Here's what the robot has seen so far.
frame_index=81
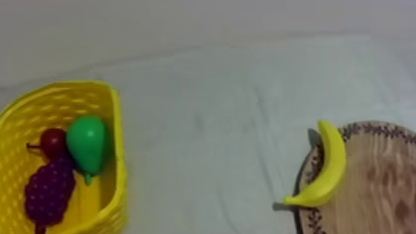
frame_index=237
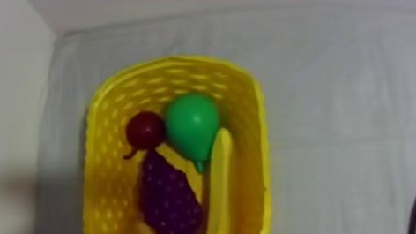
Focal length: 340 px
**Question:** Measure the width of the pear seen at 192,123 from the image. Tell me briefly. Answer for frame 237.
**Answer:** It measures about 6.4 centimeters.

